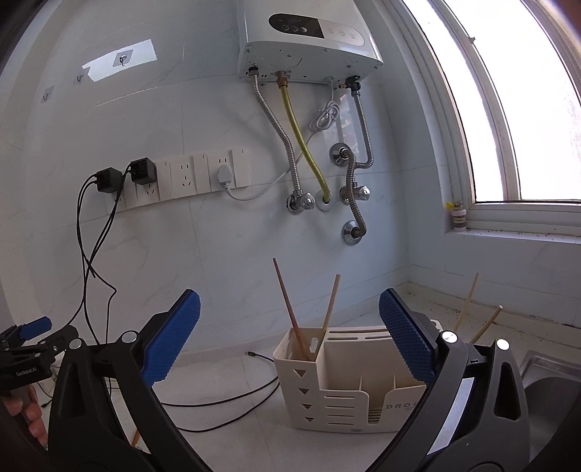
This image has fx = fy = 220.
**Kindly provide the distance between the spot at pixel <297, 300> and the holder at <337, 384>. (Unit: m) Roughly is fine. Digits only.**
0.29

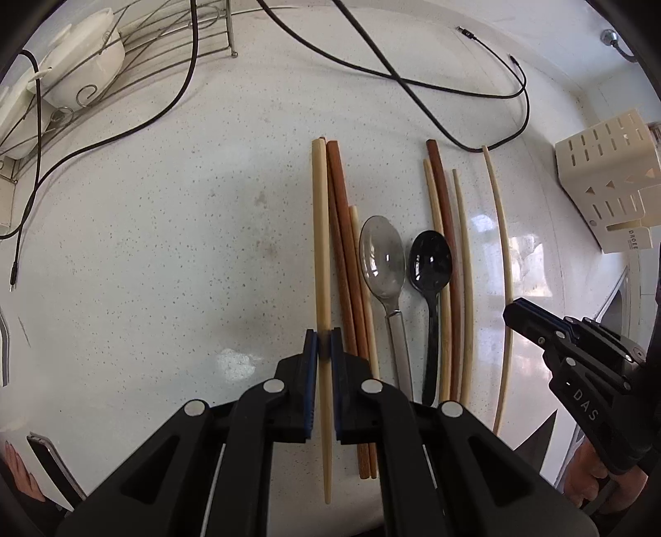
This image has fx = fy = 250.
**Kindly provide the distance between the reddish-brown chopstick at <340, 247> and the pale bamboo chopstick at <320, 231>. (Unit: m) Roughly is fine. Digits only.**
0.03

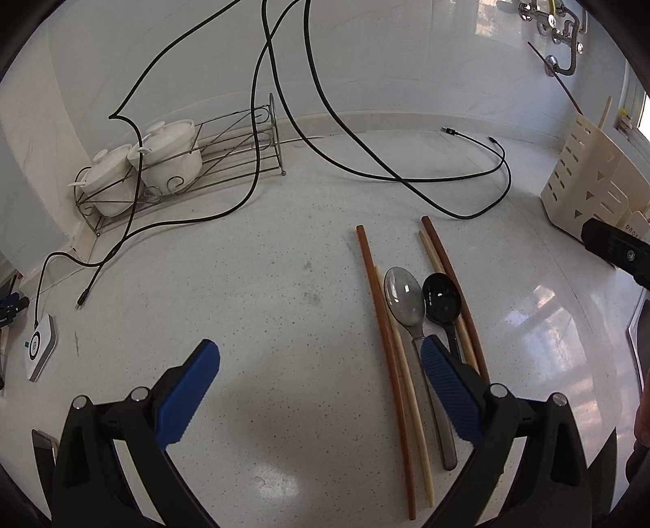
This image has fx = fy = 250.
**Kindly provide the distance between the steel spoon at <404, 299> and the speckled white table at <264, 293>. (Unit: m) Roughly is fine. Digits only.**
0.11

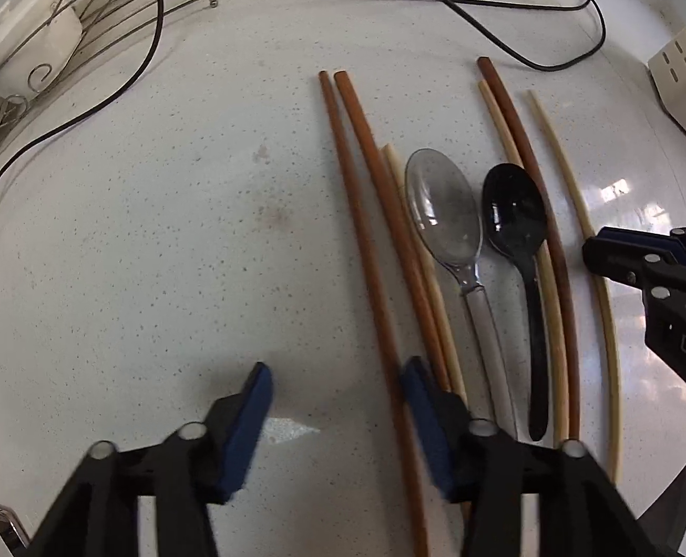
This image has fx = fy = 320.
**Kindly provide the distance between the brown chopsticks at <372, 281> and the black spoon at <516, 212>. (Unit: m) Roughly is fine. Digits only.**
0.07

